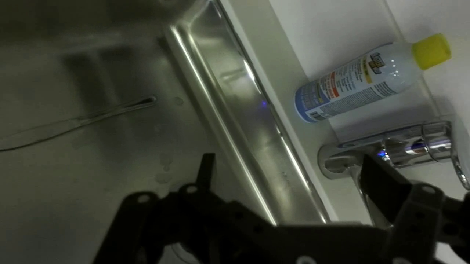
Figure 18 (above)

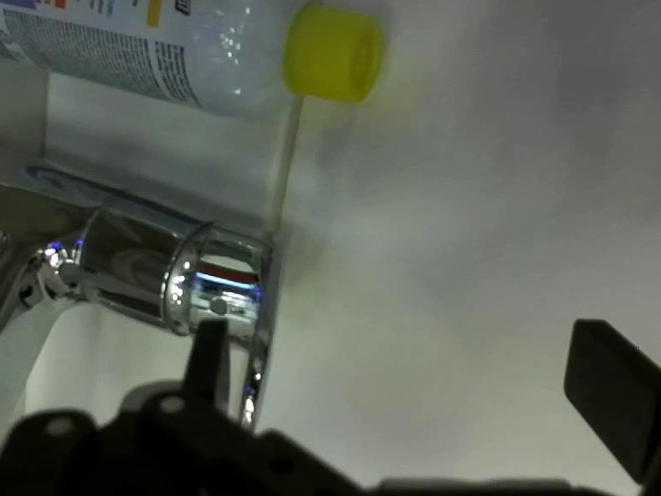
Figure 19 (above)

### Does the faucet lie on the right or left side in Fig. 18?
right

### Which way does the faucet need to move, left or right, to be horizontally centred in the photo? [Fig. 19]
right

